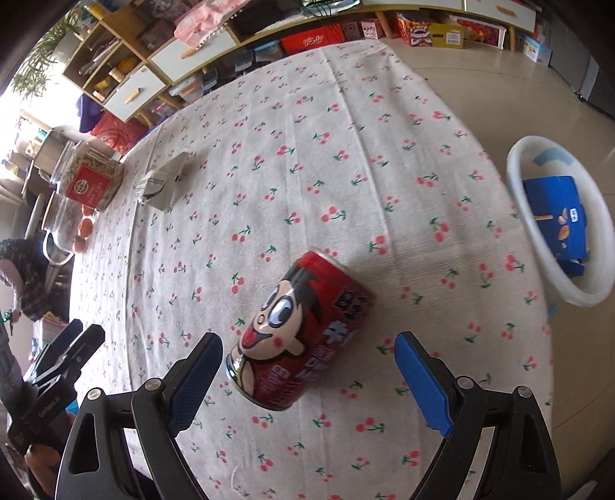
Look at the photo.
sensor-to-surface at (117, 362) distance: 21.9 centimeters
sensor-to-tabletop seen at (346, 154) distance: 18.0 centimeters
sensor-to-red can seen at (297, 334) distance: 11.1 centimeters
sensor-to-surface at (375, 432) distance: 12.6 centimeters
